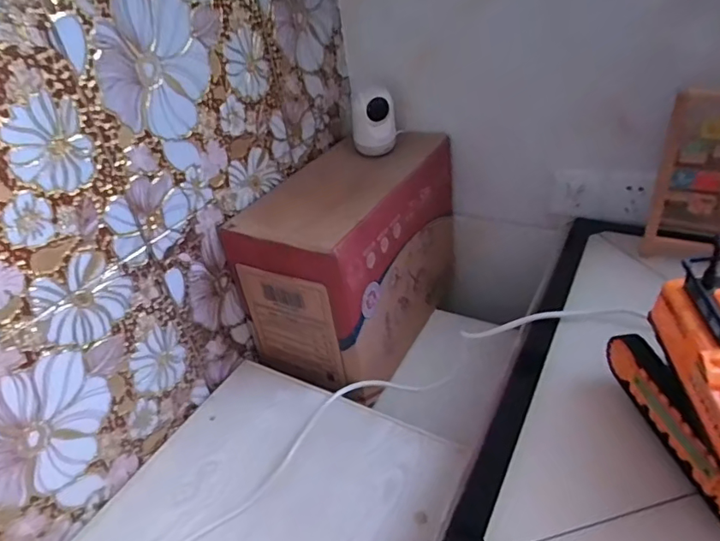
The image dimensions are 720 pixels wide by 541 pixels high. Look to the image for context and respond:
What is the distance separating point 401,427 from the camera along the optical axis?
2.148 feet

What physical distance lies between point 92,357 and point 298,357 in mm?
296

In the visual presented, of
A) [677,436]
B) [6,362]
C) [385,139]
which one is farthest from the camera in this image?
[385,139]

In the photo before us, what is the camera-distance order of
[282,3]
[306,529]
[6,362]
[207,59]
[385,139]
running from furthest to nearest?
1. [385,139]
2. [282,3]
3. [207,59]
4. [306,529]
5. [6,362]

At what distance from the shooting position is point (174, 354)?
669 mm

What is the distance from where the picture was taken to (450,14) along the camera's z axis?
3.027 feet

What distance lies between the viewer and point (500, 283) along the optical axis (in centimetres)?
104.5

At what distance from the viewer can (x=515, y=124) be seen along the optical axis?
928mm

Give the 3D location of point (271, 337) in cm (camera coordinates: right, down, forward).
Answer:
(-13.7, 10.4, 77.4)

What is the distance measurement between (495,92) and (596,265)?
1.223ft

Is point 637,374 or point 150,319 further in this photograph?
point 150,319

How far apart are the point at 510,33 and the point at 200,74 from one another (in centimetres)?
52.9

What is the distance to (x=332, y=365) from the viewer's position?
741mm

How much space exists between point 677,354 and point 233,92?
0.598 m

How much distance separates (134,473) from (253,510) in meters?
0.187

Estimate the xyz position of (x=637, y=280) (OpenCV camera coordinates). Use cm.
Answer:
(38.9, 1.4, 69.9)

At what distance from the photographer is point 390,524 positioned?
21.85 inches

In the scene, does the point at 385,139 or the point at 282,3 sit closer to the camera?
the point at 282,3

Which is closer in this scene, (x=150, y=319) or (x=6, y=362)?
(x=6, y=362)

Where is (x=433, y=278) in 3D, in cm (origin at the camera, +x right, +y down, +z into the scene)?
(13.5, 1.5, 91.5)

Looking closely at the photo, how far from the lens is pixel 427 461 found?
61.5 cm

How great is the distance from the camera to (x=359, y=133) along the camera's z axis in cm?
83.7

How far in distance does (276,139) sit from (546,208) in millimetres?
462
